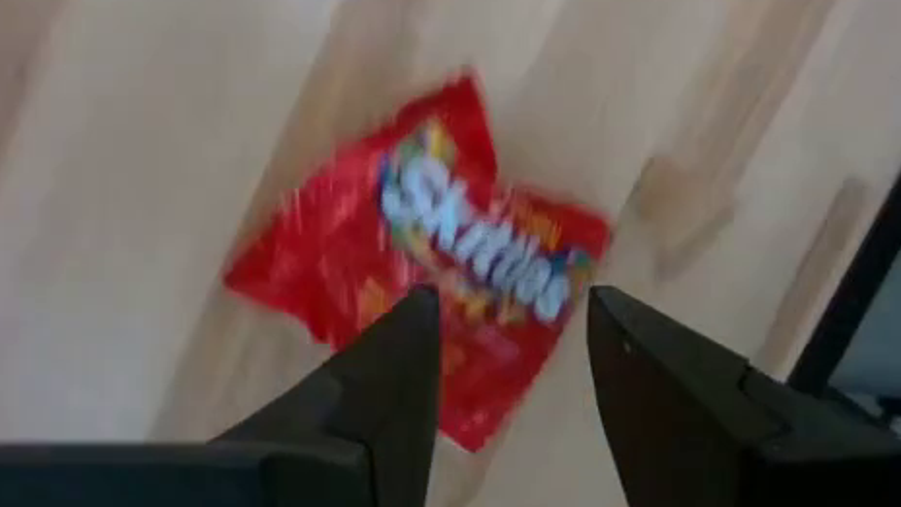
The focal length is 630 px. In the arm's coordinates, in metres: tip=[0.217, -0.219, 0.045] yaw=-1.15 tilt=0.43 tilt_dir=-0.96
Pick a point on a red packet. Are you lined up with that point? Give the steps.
Red packet: at (404, 218)
Spot straight below the gripper: (443, 251)
Offset right in the image ≈ -0.008 m
Offset up in the image ≈ 0.007 m
Image right, in the arm's axes = (cos(yaw), sin(yaw)) = (cos(-1.15), sin(-1.15)) = (0.408, -0.913)
Image up, in the arm's axes = (-sin(yaw), cos(yaw)) = (0.913, 0.408)
Move = offset right * image right + offset up * image up = -0.008 * (0.408, -0.913) + 0.007 * (0.913, 0.408) = (0.003, 0.010) m
Goal = tip + move = (0.217, -0.219) + (0.003, 0.010) = (0.220, -0.209) m
Length of the move = sqrt(0.003^2 + 0.010^2) = 0.010 m
Lined up (within 0.02 m)? 0.010 < 0.02, so yes
